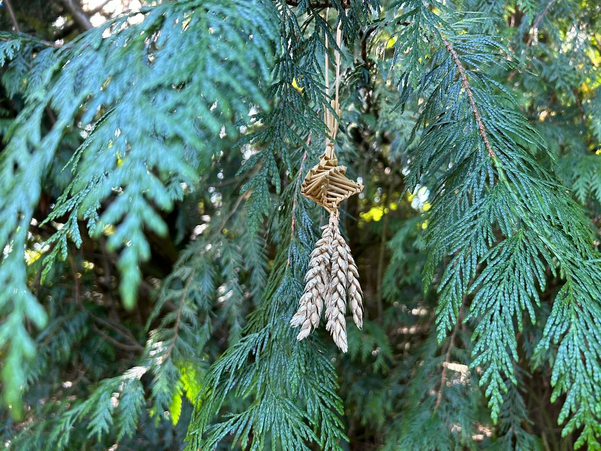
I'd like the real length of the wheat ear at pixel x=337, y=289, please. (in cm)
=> 8.5 centimetres
